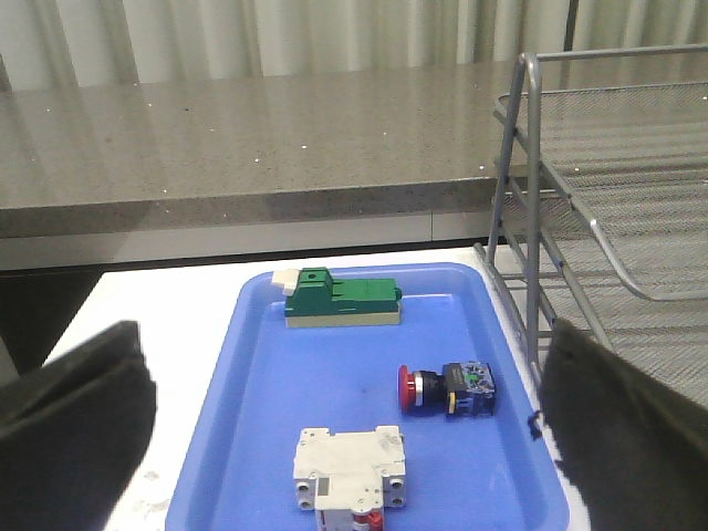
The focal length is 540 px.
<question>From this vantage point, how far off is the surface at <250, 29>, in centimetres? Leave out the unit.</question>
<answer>117.8</answer>
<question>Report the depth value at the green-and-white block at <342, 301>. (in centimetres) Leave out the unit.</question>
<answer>54.3</answer>
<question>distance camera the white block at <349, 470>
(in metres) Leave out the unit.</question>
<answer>0.366</answer>
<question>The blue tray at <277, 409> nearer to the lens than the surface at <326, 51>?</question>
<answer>yep</answer>
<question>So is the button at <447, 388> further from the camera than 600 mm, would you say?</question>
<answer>nope</answer>
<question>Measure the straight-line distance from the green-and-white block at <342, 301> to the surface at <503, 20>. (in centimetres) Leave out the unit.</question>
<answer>88.0</answer>
